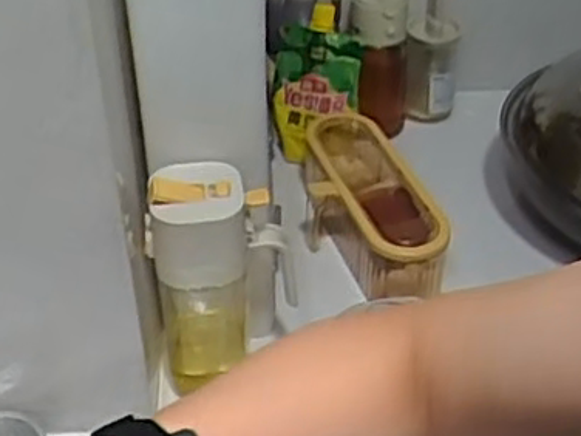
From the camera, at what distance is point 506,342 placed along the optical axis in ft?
1.24

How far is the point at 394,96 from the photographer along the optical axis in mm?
1020

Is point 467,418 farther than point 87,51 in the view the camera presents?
No

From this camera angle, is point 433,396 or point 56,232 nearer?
point 433,396

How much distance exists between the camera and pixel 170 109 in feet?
2.21

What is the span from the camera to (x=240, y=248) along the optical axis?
2.228 feet

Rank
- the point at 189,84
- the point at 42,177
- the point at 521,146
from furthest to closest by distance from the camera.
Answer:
the point at 521,146, the point at 189,84, the point at 42,177

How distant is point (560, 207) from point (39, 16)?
21.60 inches

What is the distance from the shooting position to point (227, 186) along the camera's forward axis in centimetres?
67.7

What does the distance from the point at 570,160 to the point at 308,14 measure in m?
0.31

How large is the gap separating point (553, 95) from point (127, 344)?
488 mm

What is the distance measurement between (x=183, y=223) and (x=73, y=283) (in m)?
0.09

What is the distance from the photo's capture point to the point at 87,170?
0.59 m

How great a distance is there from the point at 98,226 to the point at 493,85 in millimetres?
627

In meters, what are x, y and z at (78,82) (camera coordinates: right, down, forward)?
(-0.127, -0.081, 0.538)

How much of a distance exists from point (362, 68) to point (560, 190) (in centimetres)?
23.4

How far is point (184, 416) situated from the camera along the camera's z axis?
391mm

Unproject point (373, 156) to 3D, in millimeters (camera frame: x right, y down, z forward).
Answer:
(86, -64, 960)

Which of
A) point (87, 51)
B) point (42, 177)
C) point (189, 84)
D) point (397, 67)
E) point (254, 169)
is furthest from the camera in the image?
point (397, 67)

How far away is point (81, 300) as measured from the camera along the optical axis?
0.66 meters

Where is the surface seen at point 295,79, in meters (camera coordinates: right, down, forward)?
(0.006, -0.146, 0.964)

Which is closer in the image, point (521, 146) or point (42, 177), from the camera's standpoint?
point (42, 177)

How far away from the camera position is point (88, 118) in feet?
1.84
